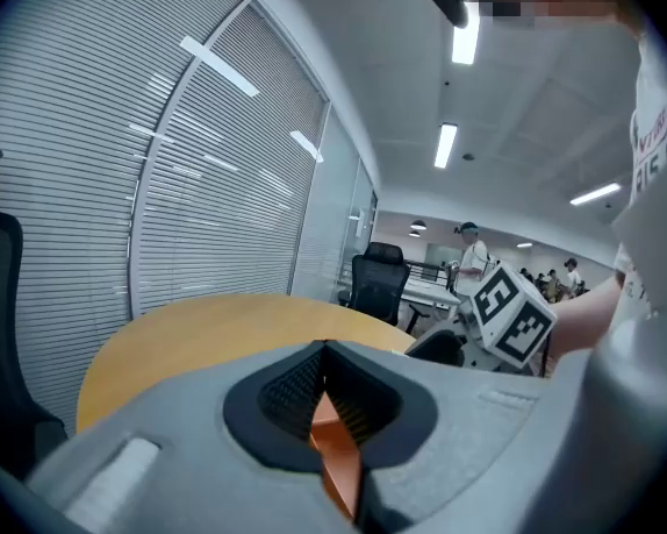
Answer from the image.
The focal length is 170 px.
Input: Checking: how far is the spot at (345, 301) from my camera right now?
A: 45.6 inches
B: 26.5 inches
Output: A
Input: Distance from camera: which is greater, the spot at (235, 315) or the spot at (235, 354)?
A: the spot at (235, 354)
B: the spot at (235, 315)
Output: B
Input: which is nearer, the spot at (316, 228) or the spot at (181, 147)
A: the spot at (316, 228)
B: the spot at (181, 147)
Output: B
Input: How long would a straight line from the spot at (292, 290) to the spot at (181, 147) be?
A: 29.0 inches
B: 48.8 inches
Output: B
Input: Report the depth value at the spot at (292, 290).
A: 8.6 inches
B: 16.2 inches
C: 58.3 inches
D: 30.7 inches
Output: C
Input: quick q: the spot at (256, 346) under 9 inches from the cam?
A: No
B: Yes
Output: A
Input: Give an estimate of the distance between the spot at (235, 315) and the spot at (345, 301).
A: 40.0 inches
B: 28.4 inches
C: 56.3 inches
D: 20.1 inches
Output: B
